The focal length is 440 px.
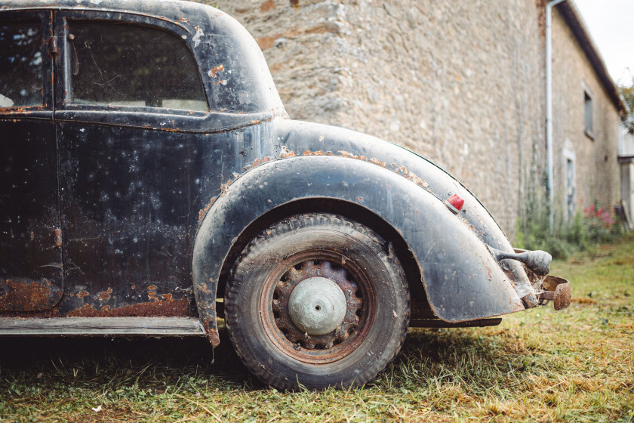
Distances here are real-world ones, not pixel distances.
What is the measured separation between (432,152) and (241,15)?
2992mm

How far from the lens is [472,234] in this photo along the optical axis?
1.98 metres

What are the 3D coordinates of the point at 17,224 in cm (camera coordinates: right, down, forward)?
(-129, 6, 189)

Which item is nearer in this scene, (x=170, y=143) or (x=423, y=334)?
(x=170, y=143)

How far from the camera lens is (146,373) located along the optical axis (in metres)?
2.17

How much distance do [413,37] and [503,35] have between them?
3517mm

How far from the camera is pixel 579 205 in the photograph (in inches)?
501

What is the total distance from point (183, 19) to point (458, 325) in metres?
1.96

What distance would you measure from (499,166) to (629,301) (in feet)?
14.4

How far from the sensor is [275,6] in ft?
15.8

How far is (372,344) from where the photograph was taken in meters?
1.90

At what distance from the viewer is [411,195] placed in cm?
193

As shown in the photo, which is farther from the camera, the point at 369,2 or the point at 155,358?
the point at 369,2

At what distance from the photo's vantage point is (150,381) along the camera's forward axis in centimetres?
208

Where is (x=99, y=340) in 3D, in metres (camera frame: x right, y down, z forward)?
(-1.32, 0.78, 2.66)

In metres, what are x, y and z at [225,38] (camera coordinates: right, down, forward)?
(-0.43, -0.81, 2.06)

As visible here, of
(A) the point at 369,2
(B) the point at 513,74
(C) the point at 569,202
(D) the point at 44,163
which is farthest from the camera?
(C) the point at 569,202

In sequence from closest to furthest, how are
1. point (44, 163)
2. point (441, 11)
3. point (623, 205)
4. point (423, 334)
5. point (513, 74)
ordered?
point (44, 163) < point (423, 334) < point (441, 11) < point (513, 74) < point (623, 205)

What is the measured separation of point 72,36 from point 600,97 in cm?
1883

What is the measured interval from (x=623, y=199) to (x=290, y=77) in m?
21.4

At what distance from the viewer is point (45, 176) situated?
1.89 metres

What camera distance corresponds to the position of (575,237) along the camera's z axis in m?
9.66

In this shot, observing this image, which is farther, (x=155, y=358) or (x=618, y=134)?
(x=618, y=134)
